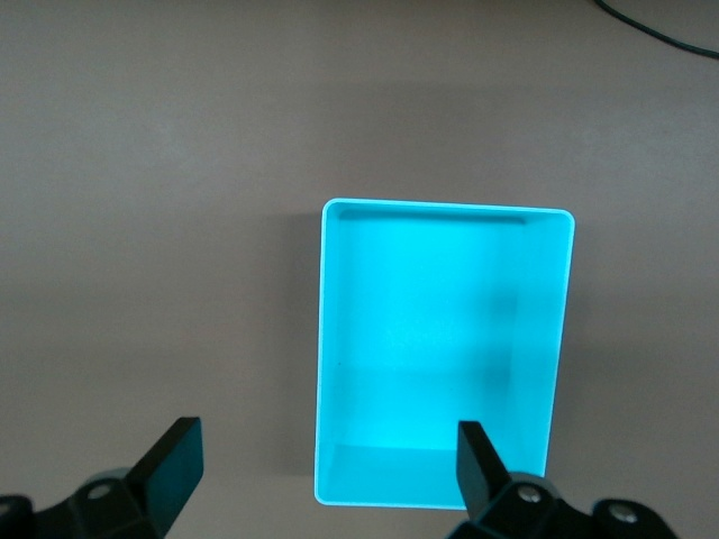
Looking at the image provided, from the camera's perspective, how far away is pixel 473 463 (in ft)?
0.41

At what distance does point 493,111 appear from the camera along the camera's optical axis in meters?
0.49

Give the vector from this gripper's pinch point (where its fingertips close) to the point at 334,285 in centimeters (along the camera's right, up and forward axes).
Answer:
(-2.1, 4.3, 33.5)

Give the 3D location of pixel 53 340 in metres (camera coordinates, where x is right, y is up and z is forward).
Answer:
(-0.385, -0.087, 0.537)

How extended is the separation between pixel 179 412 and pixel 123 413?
0.238ft

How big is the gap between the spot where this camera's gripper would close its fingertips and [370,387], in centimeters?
39.1

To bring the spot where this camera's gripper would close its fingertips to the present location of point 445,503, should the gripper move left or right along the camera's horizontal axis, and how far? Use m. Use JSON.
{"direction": "right", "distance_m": 0.100}

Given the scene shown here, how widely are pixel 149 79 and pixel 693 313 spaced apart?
0.70m

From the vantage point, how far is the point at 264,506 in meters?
0.57

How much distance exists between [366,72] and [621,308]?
1.358ft

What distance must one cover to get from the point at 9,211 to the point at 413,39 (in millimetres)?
516

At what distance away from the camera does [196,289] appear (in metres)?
0.53

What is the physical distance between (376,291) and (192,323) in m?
0.23

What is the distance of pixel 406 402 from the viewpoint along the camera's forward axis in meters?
0.55

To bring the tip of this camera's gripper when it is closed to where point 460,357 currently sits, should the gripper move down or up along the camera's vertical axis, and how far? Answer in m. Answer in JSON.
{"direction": "down", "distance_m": 0.047}

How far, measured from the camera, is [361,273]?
0.52 metres

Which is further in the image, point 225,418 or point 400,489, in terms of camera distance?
point 225,418

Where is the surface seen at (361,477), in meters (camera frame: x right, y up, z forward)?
(-0.001, -0.237, 0.497)

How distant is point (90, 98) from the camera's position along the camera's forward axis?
1.626ft

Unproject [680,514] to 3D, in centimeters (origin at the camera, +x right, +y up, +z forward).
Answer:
(41.5, -31.8, 56.4)

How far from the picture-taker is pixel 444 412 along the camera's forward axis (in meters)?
0.55

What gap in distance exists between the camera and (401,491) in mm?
478

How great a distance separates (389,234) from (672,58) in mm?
374

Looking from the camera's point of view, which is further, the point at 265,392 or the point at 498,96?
the point at 265,392

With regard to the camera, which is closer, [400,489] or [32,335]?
[400,489]
